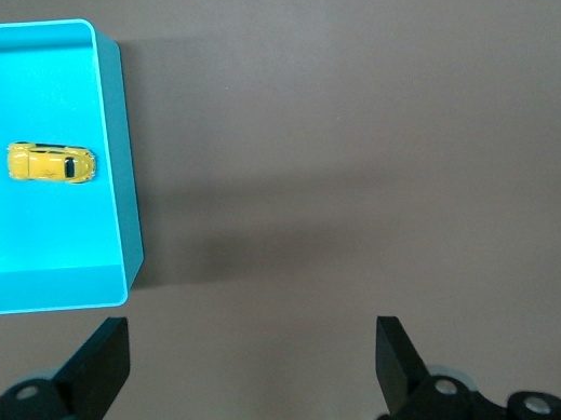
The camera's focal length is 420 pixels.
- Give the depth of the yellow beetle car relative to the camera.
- 19.8 inches
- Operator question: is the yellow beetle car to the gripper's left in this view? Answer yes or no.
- yes
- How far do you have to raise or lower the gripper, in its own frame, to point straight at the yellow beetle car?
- up: 1.5 inches
